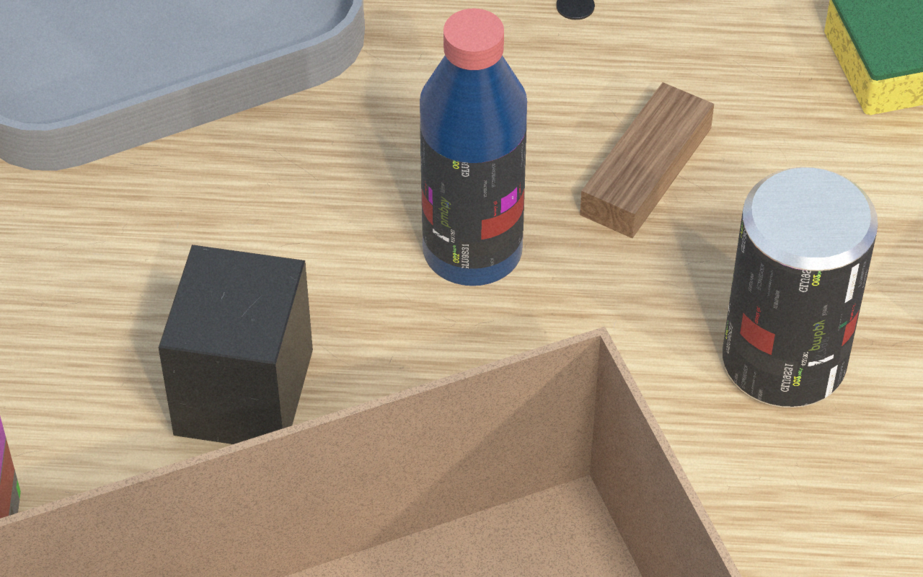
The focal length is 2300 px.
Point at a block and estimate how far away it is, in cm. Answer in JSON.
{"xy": [236, 345], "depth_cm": 113.2}
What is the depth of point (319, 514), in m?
1.106
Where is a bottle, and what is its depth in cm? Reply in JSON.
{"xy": [473, 155], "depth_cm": 117.1}
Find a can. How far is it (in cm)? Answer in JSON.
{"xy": [797, 285], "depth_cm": 112.0}
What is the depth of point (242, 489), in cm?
106.5
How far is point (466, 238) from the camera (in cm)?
122.2
